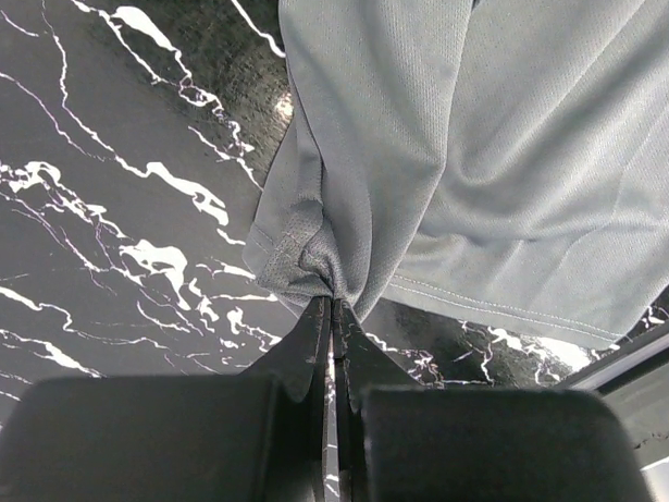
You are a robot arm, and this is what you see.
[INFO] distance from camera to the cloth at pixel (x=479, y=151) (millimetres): 218
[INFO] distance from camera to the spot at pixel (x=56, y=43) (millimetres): 196
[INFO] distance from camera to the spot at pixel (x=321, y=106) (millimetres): 195
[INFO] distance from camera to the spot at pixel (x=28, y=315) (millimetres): 286
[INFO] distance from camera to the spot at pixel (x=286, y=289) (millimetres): 157
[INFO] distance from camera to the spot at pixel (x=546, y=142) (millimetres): 216
